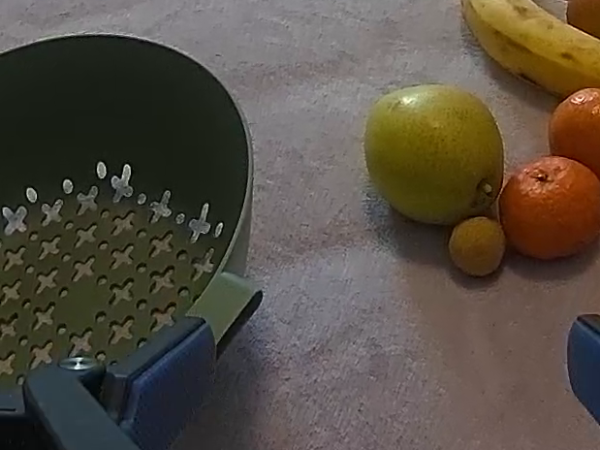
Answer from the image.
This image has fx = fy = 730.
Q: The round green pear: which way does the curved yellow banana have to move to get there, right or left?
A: left
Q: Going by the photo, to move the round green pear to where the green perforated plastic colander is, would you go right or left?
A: left
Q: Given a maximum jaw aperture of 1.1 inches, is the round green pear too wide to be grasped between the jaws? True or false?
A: true
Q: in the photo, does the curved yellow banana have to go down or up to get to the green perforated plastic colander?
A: down
